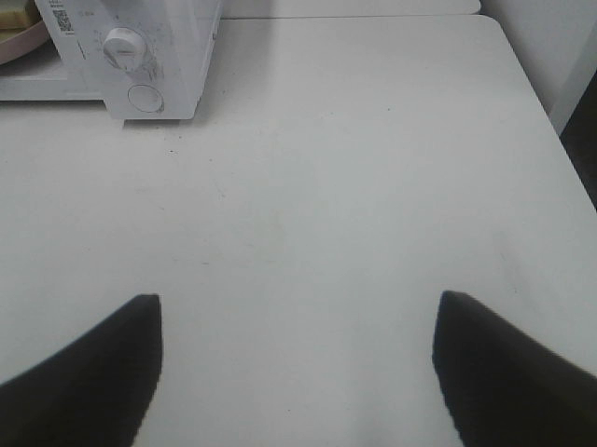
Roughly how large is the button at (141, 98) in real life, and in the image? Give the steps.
Actual span ≈ 3.6 cm
Endpoints: (129, 98), (162, 98)
Span in pixels = 162 − 129 = 33 px
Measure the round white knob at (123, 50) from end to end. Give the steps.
Actual span ≈ 3.9 cm
Endpoints: (115, 67), (134, 30)
Span in pixels = √((134 − 115)² + (67 − 30)²) = 42 px
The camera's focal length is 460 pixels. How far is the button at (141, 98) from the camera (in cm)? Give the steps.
Distance = focal length × actual span ÷ span in pixels = 460 × 3.6 ÷ 33 = 50.2 cm
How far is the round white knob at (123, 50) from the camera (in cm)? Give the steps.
Distance = focal length × actual span ÷ span in pixels = 460 × 3.9 ÷ 42 = 42.7 cm
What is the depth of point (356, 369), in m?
0.35
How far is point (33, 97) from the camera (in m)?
0.51
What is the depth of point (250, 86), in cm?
58.6
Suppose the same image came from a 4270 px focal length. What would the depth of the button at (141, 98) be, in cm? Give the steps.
Distance = focal length × actual span ÷ span in pixels = 4270 × 3.6 ÷ 33 = 465.8 cm
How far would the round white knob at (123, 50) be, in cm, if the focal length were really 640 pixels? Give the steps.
Distance = focal length × actual span ÷ span in pixels = 640 × 3.9 ÷ 42 = 59.4 cm
